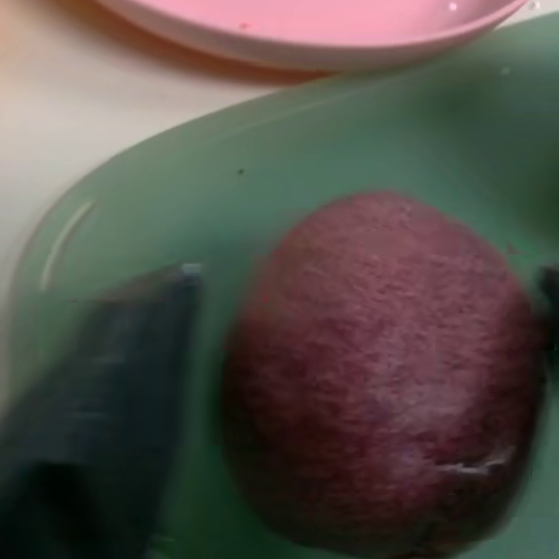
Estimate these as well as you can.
Input: Could you tell me the width of the maroon ball?
A) 0.090 m B) 0.025 m C) 0.048 m D) 0.013 m
Output: C
Input: Can you tell how far the maroon ball is from the camera?
A) 0.149 m B) 0.079 m
Output: B
